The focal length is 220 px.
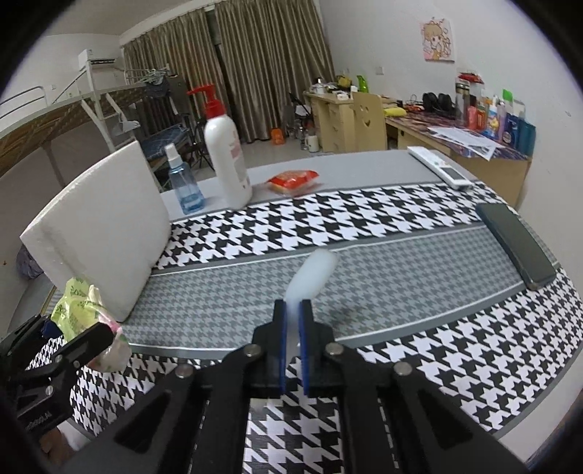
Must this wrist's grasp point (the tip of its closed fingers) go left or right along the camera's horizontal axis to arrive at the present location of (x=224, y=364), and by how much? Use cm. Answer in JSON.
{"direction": "left", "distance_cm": 2.5}

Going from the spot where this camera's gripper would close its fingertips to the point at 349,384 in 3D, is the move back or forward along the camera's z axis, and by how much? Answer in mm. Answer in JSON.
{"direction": "back", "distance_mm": 70}

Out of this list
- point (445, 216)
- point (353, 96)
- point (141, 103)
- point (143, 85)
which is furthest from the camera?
point (141, 103)

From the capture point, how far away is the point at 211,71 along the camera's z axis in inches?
99.45

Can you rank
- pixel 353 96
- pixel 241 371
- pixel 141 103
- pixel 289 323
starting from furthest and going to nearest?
pixel 141 103 → pixel 353 96 → pixel 289 323 → pixel 241 371

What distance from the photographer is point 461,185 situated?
283 mm

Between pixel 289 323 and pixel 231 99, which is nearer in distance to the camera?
pixel 289 323

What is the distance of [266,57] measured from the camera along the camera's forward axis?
98.23 inches

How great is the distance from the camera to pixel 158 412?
0.154 feet

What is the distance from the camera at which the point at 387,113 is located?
0.767 metres

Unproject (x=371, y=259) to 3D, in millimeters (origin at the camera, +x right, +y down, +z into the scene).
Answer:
(83, 11, 223)

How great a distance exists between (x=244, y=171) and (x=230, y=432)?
13.15 inches

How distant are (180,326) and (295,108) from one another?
10.678 ft

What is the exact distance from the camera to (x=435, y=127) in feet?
2.048

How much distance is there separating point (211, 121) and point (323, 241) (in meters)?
0.222

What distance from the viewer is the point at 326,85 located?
2.211 metres

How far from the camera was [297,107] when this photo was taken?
2.612m

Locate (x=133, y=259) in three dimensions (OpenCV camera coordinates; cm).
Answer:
(-19.7, 1.3, 22.9)

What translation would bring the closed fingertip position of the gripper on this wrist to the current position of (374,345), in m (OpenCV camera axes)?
(0.064, 0.040, 0.028)

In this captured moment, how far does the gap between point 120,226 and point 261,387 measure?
0.249 metres

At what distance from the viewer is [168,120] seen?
293.0 centimetres

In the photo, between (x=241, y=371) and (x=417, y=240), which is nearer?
(x=241, y=371)

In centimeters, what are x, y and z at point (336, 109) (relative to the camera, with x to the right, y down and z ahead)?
(35.4, -110.7, 151.3)

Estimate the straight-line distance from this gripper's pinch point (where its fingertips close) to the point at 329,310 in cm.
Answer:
7.0

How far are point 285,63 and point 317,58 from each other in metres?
0.519

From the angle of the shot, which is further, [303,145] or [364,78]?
[303,145]

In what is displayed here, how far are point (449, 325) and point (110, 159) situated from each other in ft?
1.268
